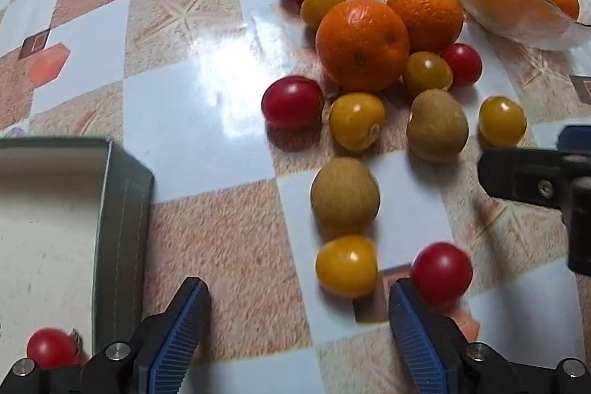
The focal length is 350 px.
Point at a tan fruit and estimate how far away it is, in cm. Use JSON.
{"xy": [435, 128], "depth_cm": 11.8}
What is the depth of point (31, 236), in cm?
12.4
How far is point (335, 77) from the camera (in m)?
0.130
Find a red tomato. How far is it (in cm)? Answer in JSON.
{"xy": [442, 269], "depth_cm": 10.9}
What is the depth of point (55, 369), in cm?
6.7
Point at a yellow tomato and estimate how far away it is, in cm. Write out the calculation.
Pixel: (346, 264)
Endpoints: (343, 236), (349, 298)
Size in pixels = sqrt((349 - 343)**2 + (298 - 236)**2) = 62 px
Physical size ~ 2.1 cm
Depth = focal length * physical size / size in pixels = 350 * 2.1 / 62 = 11.9 cm
